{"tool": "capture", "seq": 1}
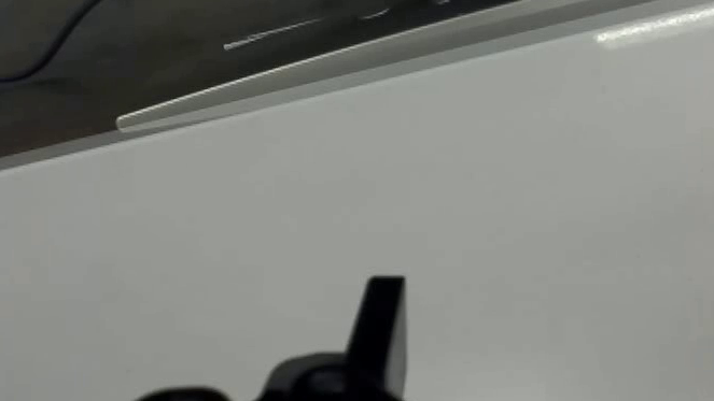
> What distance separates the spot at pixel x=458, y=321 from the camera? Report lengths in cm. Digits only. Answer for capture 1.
41.2
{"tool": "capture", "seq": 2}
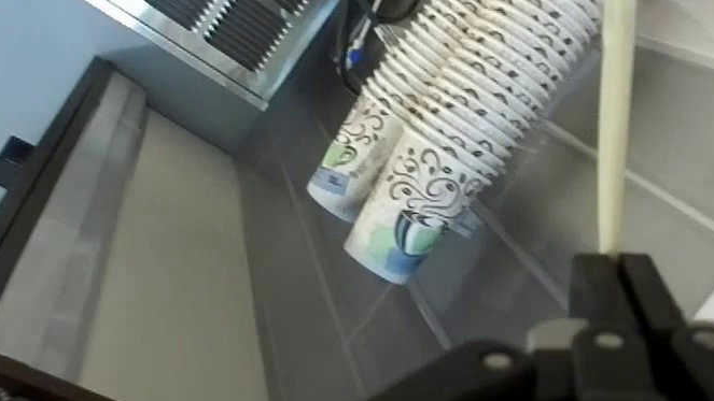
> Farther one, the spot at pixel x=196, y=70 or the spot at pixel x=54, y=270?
spot at pixel x=196, y=70
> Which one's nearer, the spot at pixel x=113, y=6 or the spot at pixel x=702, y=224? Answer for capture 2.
spot at pixel x=702, y=224
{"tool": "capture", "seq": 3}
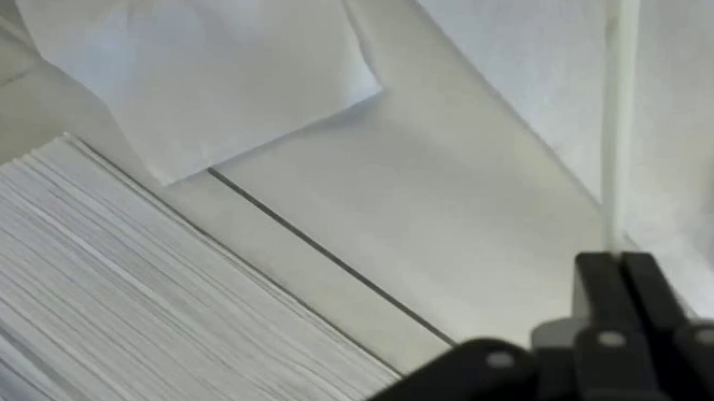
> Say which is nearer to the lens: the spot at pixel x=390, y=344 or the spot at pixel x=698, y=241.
spot at pixel x=698, y=241
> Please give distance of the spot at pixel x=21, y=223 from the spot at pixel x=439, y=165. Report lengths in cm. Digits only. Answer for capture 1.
20.8
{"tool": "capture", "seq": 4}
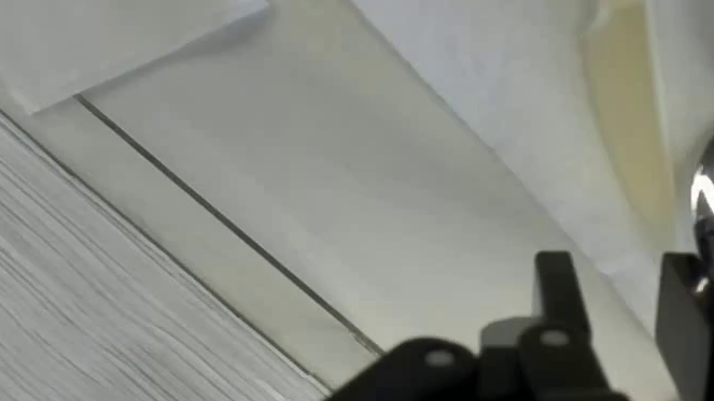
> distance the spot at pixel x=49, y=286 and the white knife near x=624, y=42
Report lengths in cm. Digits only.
19.1
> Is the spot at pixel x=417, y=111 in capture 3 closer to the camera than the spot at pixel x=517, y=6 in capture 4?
No.
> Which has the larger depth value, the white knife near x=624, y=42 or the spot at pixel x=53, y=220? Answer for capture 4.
spot at pixel x=53, y=220
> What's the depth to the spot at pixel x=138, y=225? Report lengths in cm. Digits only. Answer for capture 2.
119.2
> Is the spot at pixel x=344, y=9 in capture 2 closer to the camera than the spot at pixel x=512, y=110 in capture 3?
No.
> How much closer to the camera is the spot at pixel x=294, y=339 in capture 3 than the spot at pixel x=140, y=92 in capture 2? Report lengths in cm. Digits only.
145.2
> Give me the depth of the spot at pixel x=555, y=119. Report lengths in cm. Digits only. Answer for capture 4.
19.5
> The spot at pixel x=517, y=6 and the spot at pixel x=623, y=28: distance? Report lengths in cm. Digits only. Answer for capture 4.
2.6
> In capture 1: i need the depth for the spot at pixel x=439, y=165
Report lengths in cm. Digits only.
38.4
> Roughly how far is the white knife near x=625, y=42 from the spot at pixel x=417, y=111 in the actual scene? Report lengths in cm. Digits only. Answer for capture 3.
7.5
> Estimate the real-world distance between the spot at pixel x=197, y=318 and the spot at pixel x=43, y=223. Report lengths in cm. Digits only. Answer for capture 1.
8.7
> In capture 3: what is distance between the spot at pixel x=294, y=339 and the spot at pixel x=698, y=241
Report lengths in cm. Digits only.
15.8
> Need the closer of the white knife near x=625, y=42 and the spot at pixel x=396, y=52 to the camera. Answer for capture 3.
white knife near x=625, y=42
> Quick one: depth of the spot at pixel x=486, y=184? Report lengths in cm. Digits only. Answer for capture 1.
38.5
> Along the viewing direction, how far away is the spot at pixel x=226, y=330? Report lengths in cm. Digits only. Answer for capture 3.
30.4
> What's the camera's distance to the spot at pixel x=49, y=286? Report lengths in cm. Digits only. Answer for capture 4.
26.4
